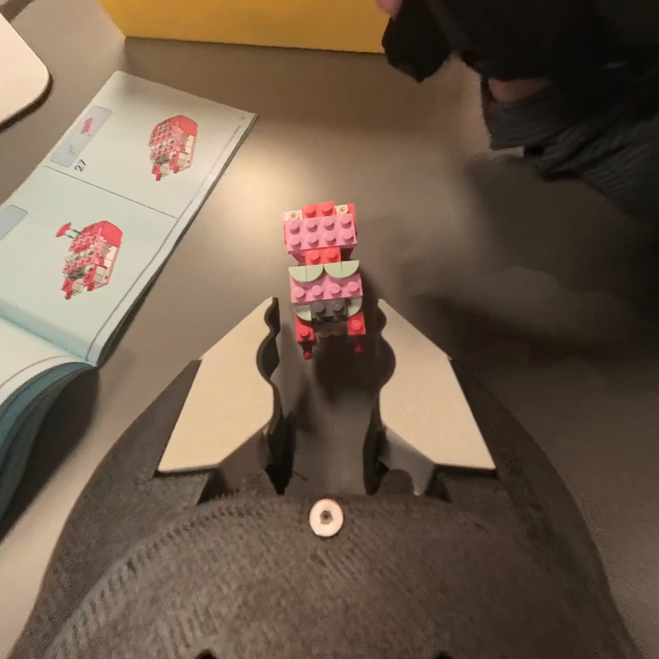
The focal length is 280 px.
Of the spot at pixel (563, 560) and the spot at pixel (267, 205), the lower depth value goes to the spot at pixel (563, 560).
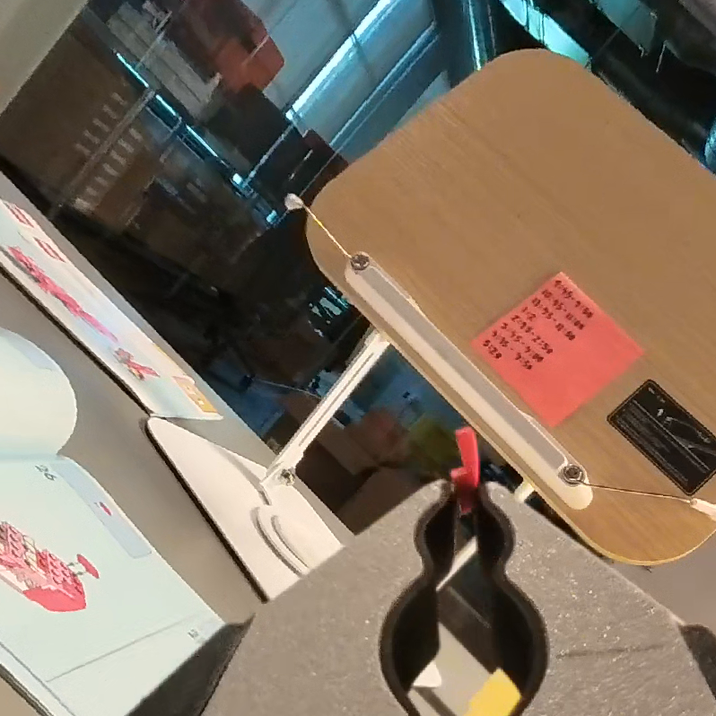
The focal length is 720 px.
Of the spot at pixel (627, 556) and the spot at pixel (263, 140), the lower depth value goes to the spot at pixel (627, 556).
